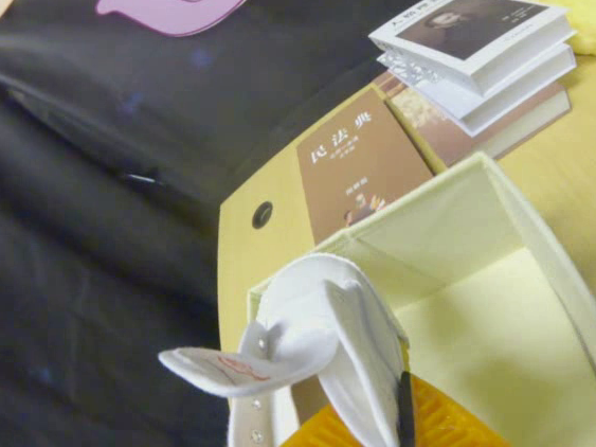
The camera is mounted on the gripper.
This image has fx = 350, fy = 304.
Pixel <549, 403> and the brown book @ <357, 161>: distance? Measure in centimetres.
39.2 cm
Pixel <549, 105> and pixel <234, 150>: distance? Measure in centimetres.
70.4 cm
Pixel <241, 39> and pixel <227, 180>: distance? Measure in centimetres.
41.6 cm
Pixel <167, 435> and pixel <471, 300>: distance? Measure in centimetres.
62.2 cm
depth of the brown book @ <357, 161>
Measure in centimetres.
45.4 cm from the camera.
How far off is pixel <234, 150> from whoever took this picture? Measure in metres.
Roughly 0.844 m from the viewpoint.
